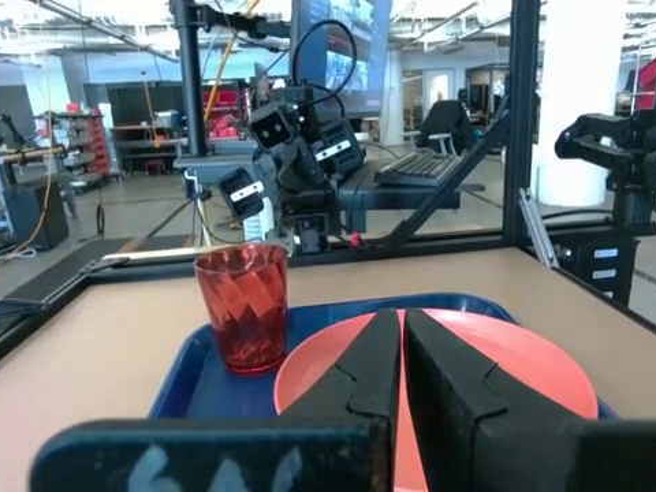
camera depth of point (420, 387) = 8 cm
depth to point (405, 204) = 128 cm
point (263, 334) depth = 49 cm
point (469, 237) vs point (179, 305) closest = point (179, 305)
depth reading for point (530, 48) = 74 cm
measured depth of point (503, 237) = 88 cm
